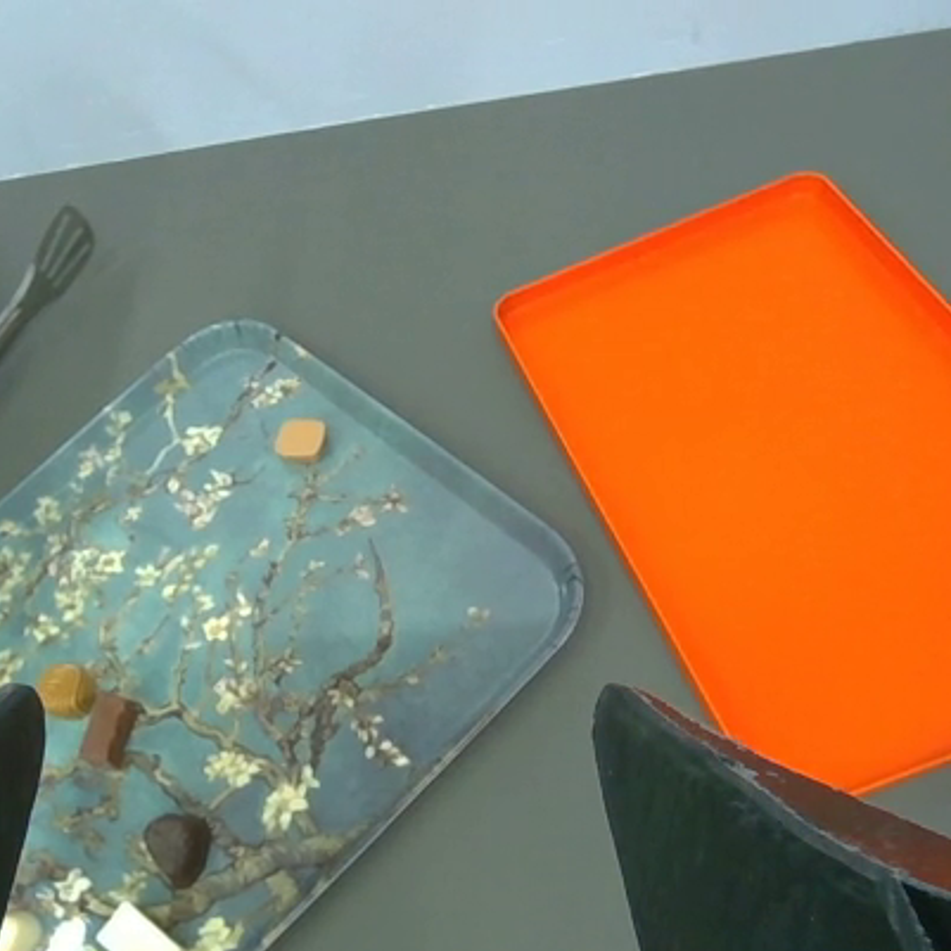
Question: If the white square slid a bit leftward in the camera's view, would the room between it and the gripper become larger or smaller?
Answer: Larger.

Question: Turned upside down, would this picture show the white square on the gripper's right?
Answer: Yes.

